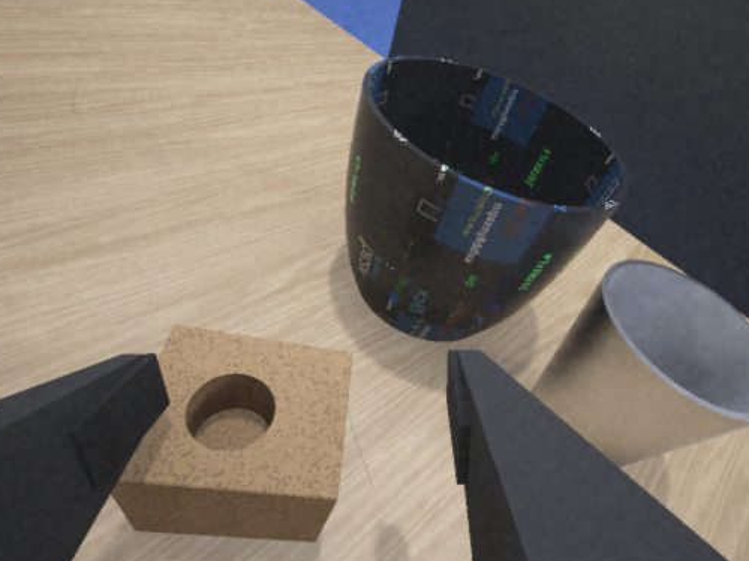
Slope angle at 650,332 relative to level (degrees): 82
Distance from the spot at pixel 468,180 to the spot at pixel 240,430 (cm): 12.0
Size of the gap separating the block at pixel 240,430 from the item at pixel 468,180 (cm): 4.8
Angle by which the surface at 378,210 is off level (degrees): 87
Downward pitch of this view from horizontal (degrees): 45
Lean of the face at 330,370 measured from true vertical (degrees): 90
